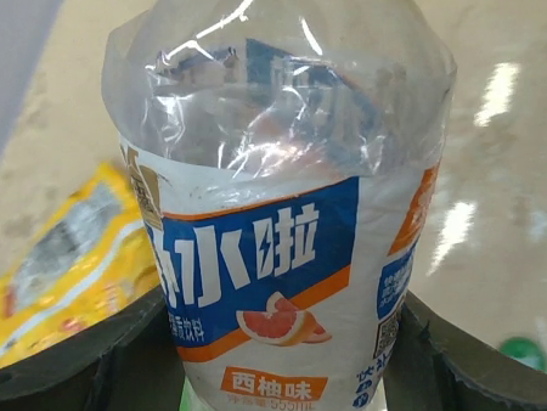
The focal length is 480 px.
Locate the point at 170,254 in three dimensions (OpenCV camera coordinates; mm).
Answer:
(-19, 9, 90)

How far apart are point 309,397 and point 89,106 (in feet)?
1.56

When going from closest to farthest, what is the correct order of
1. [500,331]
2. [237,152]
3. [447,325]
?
[237,152] < [447,325] < [500,331]

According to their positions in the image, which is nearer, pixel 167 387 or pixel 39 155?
pixel 167 387

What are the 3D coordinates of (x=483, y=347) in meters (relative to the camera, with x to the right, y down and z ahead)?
(0.040, 0.027, 0.088)

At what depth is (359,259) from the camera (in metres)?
0.08

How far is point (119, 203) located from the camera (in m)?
0.45

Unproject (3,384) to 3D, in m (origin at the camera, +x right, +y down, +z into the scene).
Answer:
(-0.040, 0.027, 0.073)

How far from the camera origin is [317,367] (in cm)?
10.2

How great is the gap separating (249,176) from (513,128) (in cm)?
30.1

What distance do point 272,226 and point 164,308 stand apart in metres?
0.05

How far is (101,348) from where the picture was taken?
91 millimetres

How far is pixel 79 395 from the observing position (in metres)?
0.07

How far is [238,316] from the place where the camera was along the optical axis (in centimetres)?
9.4

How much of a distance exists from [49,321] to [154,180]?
0.42 m

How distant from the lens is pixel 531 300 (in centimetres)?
29.3

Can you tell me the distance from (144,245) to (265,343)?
13.59 inches

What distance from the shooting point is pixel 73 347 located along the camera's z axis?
9.3 cm

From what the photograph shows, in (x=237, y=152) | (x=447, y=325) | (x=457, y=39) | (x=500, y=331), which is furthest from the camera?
(x=457, y=39)

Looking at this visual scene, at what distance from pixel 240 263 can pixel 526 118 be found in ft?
0.99

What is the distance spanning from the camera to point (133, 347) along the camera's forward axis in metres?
0.10

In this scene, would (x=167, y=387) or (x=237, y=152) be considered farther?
(x=167, y=387)

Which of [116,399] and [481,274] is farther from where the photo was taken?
[481,274]
